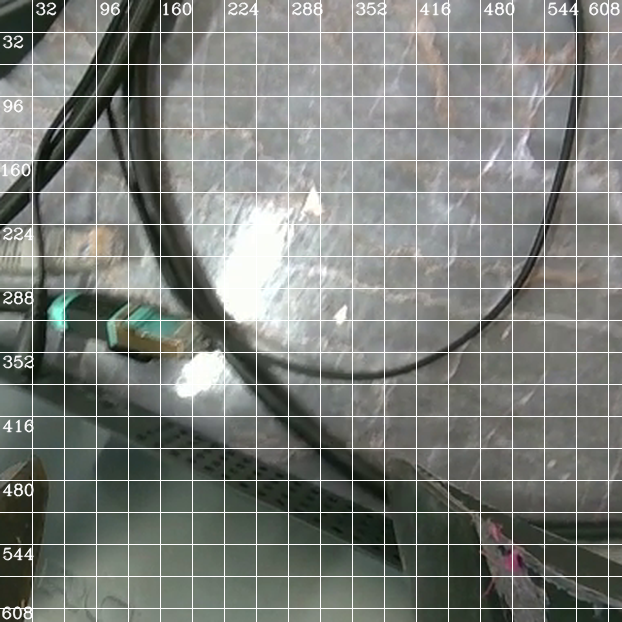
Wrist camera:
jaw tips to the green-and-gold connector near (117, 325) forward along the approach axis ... 45 mm
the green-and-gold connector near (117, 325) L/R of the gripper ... Left
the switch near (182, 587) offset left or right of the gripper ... Left 9 mm
